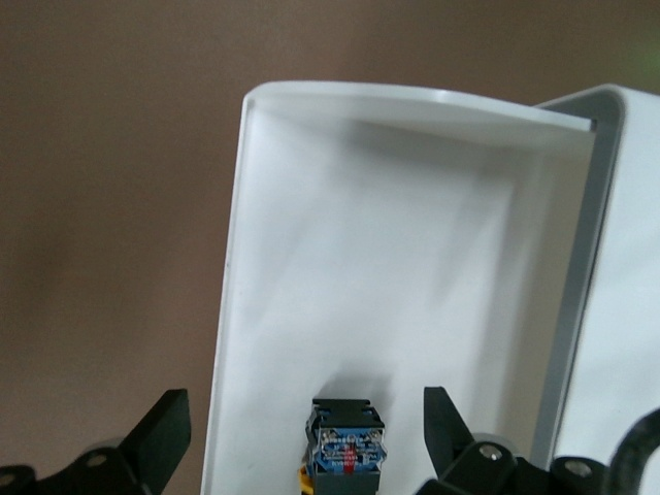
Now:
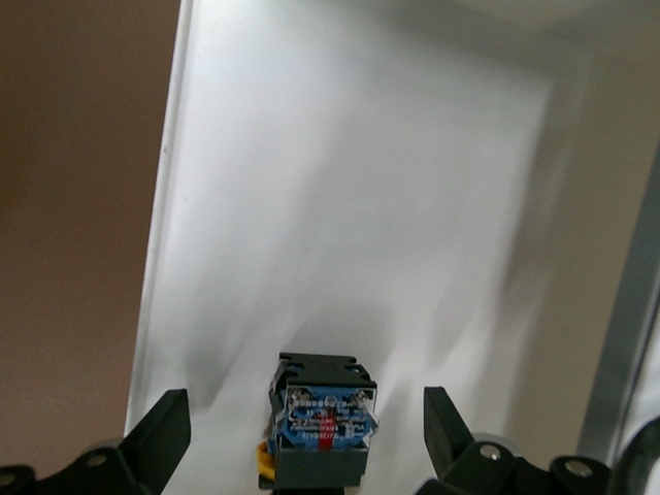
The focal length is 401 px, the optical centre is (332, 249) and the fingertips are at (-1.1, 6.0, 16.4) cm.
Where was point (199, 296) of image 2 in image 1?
[253, 361]
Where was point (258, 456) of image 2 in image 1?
[300, 477]
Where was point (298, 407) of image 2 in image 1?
[328, 443]
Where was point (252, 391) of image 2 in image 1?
[293, 429]
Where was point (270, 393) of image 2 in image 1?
[307, 430]
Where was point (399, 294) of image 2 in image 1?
[401, 352]
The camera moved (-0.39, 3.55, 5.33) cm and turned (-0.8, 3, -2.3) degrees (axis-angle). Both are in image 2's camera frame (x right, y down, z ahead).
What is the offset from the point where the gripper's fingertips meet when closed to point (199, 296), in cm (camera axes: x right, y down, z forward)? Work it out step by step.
Match in image 1: (253, 361)
Lens distortion: small
With the camera's turn undone = (253, 361) rotated by (0.8, -3, 2.3) degrees = (227, 353)
Shift in y = 353 - 296 = 57 px
Pixels from centre = 353 - 249 = 104 px
Depth = (focal length · move down - pixels from centre · move ahead) / shift = (401 · 3.55 - 104 · 5.33) / 57 = (1423.55 - 554.32) / 57 = 869.23 / 57 = 15.2 cm
Right of the camera = (x - centre x) · depth / focal length = (199 - 332) · 15.2 / 401 = -5.0 cm
Down from the camera = (y - centre y) · depth / focal length = (296 - 249) · 15.2 / 401 = 1.8 cm
Offset = (right, down, depth) - fingertips = (-5.0, 1.8, 15.2) - (-1.1, 6.0, 16.4) = (-3.9, -4.2, -1.2) cm
Between the fingers? no
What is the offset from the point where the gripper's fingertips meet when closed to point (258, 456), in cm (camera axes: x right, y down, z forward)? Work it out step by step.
Match in image 1: (300, 477)
Lens distortion: small, but the parallax is too slight for a reliable depth
Estimated depth ≈ 15.3 cm
Right of the camera = (x - centre x) · depth / focal length = (258 - 332) · 15.3 / 401 = -2.8 cm
Down from the camera = (y - centre y) · depth / focal length = (456 - 249) · 15.3 / 401 = 7.9 cm
Offset = (right, down, depth) - fingertips = (-2.8, 7.9, 15.3) - (-1.1, 6.0, 16.4) = (-1.7, 1.9, -1.1) cm
Between the fingers? no
